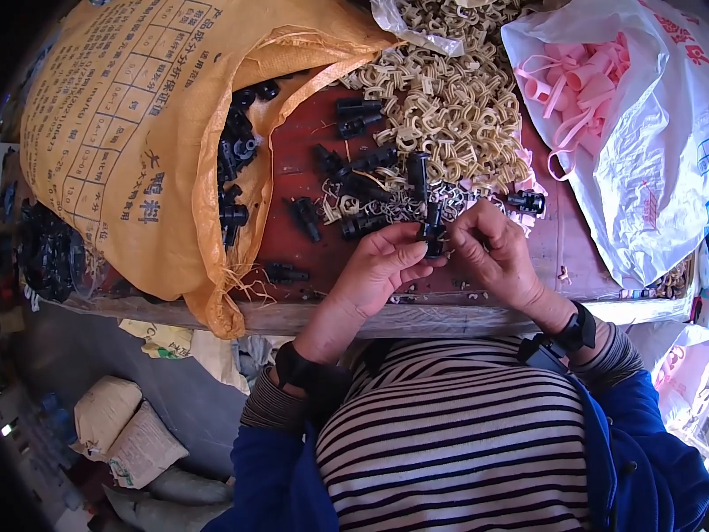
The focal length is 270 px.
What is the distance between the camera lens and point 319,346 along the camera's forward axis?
275 millimetres

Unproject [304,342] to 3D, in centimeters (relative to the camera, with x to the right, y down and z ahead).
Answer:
(-5.5, 8.1, 28.0)

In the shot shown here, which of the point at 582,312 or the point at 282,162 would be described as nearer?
the point at 582,312

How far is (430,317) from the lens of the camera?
30.6cm

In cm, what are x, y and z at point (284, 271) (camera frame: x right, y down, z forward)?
(-8.2, 0.6, 31.2)

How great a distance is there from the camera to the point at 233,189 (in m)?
0.308

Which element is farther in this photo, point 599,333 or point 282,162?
point 282,162

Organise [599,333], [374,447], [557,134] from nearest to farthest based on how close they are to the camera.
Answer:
[374,447] → [599,333] → [557,134]

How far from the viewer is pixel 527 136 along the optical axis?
0.281 meters

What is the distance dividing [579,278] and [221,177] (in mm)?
494

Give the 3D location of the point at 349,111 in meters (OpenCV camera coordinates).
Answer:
(-0.010, -0.180, 0.283)

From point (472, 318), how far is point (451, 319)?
2.7 cm

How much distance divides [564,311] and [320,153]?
320 millimetres

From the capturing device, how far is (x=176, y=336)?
38.12 inches

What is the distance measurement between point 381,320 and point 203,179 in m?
0.244

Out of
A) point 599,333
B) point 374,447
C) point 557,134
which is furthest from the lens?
point 557,134

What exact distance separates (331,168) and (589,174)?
34.8 cm

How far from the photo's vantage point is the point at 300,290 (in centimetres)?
33.0

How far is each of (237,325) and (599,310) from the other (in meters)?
0.490

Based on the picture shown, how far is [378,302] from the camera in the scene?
287 millimetres

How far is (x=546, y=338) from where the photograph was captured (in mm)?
237

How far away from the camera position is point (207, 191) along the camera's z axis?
0.223m
